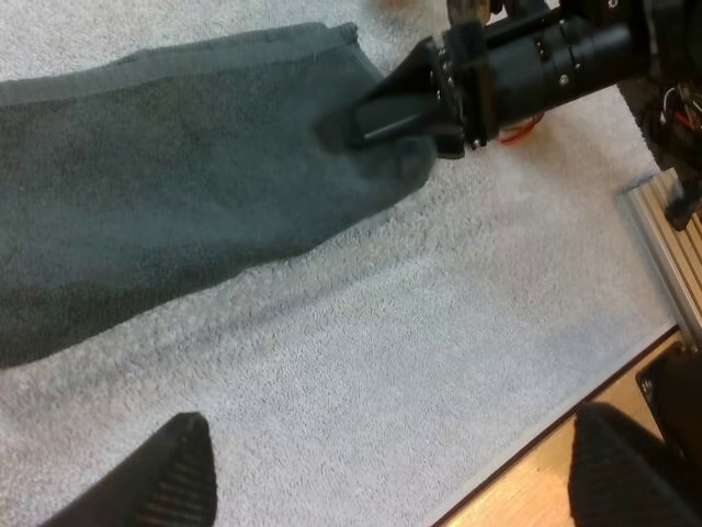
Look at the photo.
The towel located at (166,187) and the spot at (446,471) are 9.4 inches apart.
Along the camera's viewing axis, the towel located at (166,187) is 14.3 inches out.
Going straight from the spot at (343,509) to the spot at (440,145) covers 8.7 inches.
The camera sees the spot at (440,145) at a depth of 16.2 inches.
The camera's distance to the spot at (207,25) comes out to 16.2 inches.
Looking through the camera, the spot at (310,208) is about 15.9 inches away.
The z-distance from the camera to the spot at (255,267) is 15.1 inches.
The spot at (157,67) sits 15.0 inches from the camera.
